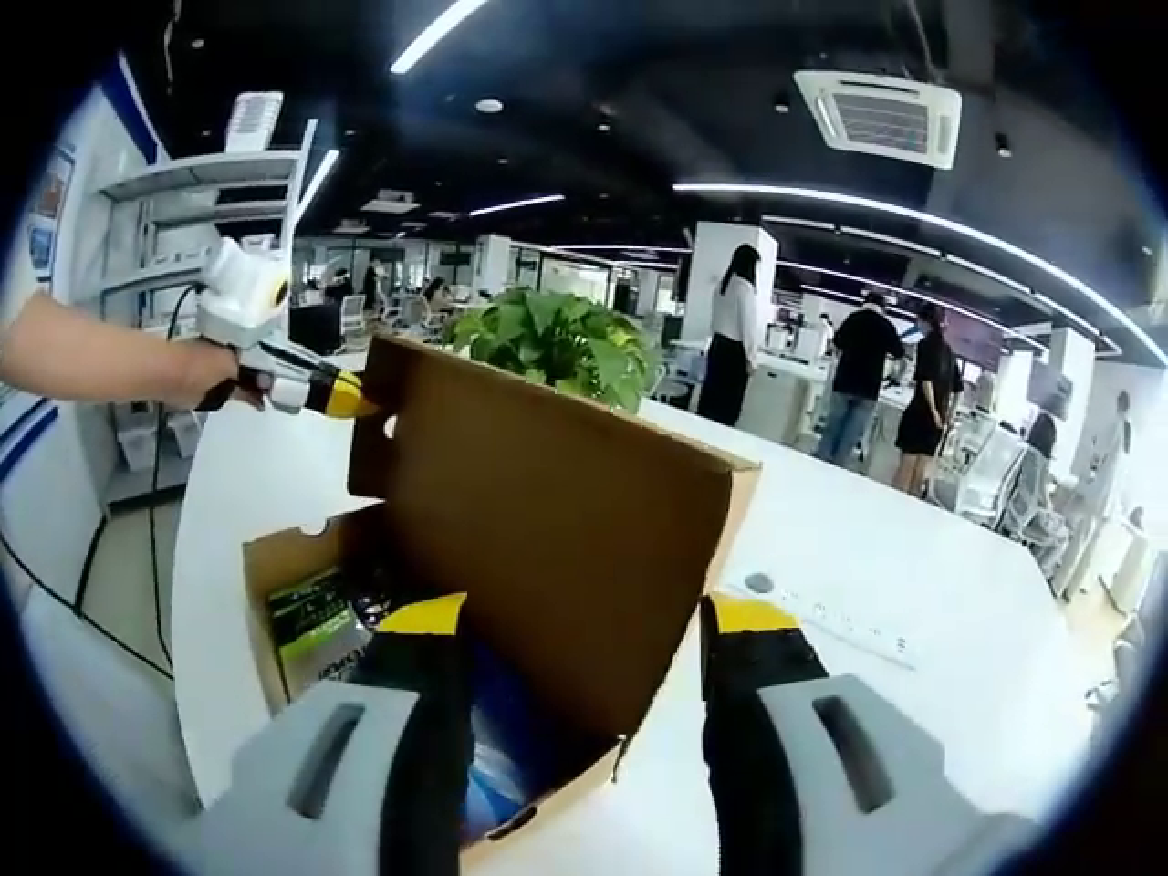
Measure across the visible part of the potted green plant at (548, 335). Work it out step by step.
Actual size ≈ 33.2 cm
Endpoints: (477, 310), (654, 373)
Size in pixels = sqrt((654 - 477)^2 + (373 - 310)^2) = 188 px
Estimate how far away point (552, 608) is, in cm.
19.1
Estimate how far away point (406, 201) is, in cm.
477.9
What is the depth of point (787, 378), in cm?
269.1
